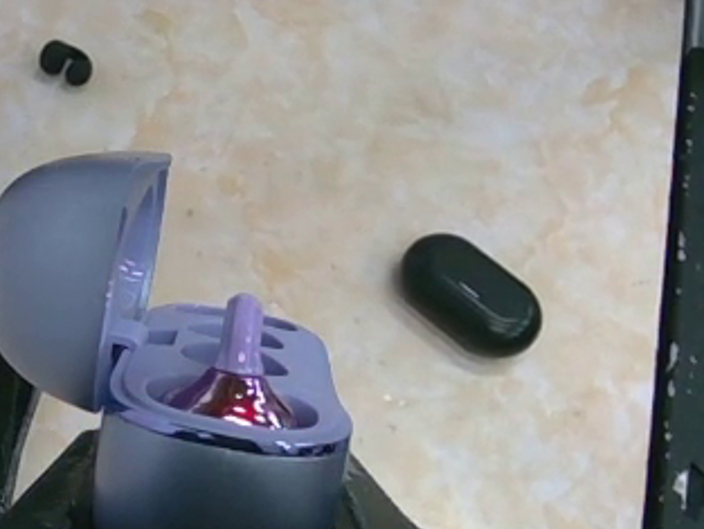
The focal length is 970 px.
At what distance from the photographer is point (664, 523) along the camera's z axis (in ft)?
1.352

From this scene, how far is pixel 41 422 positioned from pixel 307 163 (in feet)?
0.602

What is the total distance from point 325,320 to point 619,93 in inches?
8.93

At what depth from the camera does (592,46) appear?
1.874ft

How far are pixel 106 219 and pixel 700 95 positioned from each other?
517 millimetres

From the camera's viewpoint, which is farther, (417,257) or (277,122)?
(277,122)

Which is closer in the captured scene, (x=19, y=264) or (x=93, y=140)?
(x=19, y=264)

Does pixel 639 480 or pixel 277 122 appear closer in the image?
pixel 639 480

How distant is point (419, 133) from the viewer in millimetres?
505

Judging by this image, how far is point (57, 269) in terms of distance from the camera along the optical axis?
0.313 ft

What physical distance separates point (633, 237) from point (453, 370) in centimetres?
12.7

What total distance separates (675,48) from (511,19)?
0.094 meters

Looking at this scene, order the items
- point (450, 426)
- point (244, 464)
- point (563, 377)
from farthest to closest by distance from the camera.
1. point (563, 377)
2. point (450, 426)
3. point (244, 464)

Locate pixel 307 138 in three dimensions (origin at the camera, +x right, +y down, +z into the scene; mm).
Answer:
(-24, -61, 488)

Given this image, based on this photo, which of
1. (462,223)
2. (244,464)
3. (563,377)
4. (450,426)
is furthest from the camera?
(462,223)

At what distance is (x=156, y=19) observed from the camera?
20.12 inches

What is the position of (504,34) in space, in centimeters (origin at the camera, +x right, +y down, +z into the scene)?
(8.1, -12.4, 56.1)

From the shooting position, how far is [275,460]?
93 mm

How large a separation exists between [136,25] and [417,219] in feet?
0.586

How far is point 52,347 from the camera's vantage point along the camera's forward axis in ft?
0.314

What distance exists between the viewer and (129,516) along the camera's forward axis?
0.096 metres

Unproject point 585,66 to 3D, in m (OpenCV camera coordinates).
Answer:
(0.124, -0.106, 0.560)

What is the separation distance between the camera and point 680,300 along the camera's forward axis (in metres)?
0.480
